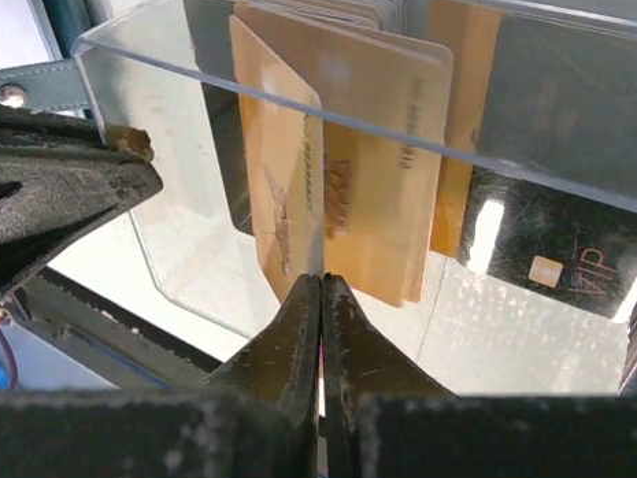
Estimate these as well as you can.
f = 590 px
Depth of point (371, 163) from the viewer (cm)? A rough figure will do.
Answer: 15 cm
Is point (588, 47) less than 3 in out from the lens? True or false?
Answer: false
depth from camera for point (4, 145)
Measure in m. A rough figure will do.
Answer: 0.14 m
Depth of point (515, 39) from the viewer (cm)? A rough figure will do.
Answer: 14 cm
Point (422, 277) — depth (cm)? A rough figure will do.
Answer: 18 cm
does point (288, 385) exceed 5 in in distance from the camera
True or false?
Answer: false
